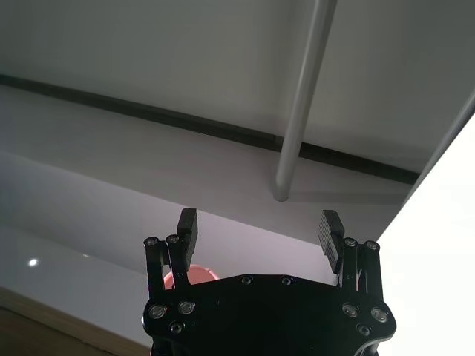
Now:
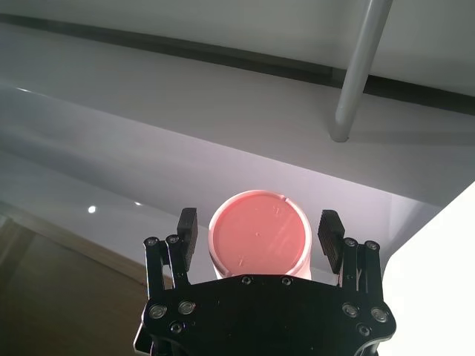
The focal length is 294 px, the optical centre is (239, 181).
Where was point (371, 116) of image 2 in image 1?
[306, 178]
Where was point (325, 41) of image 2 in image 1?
[267, 114]
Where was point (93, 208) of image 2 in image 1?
[35, 260]
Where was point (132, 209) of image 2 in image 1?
[80, 261]
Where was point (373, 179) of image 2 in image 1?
[307, 234]
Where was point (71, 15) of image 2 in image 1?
[32, 72]
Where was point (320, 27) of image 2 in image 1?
[262, 103]
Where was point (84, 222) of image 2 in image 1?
[24, 277]
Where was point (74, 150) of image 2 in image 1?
[22, 201]
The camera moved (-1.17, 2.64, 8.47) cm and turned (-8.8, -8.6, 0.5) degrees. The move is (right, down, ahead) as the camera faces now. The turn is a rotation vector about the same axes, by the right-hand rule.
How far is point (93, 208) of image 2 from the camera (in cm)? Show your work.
Match in image 1: (35, 260)
Lens distortion: small
Corrected for the turn = (35, 260) rotated by (8.8, 8.6, -0.5) degrees = (99, 210)
Parallax in x = 99 - 93 = 6 px, too small to triangulate
Depth by eye ≈ 128.1 cm
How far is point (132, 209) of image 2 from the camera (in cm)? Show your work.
Match in image 1: (80, 261)
Lens distortion: small
Corrected for the turn = (80, 261) rotated by (8.8, 8.6, -0.5) degrees = (137, 212)
Parallax in x = 137 - 132 = 5 px, too small to triangulate
Depth by eye ≈ 127.8 cm
